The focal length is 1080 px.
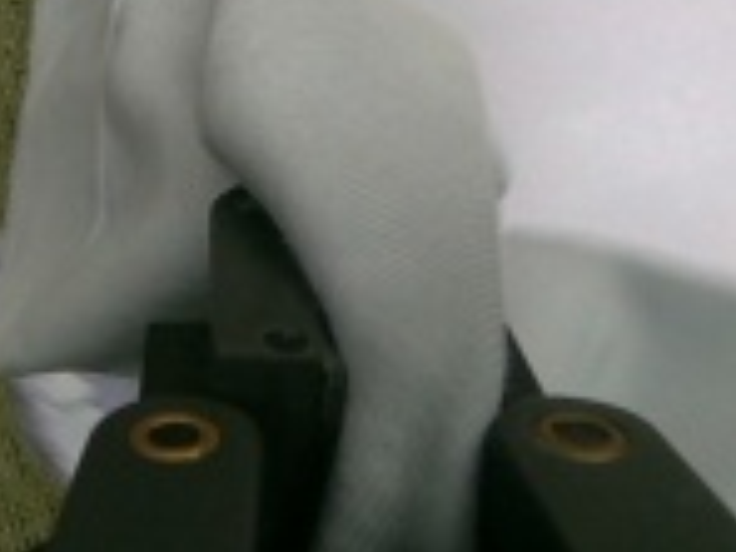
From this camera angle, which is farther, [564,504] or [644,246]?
[644,246]

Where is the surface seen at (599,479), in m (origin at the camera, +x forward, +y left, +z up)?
(0.074, -0.014, -0.013)

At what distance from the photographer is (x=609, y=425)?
0.081m

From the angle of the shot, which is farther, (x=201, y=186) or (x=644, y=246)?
(x=644, y=246)

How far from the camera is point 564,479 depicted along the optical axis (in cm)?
7.3

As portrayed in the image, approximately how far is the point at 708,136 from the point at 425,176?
39.5cm

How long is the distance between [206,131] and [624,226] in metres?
0.378

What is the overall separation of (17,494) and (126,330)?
0.298 m

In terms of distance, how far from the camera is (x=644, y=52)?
457mm

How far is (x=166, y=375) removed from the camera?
88mm

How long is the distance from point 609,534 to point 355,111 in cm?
4.1

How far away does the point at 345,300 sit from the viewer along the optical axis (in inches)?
3.37

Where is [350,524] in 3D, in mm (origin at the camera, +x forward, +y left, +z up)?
(81, 2, -18)

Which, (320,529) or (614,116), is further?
(614,116)

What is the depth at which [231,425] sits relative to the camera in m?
0.075

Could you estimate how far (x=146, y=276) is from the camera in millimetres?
124

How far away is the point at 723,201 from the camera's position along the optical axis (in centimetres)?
46.1
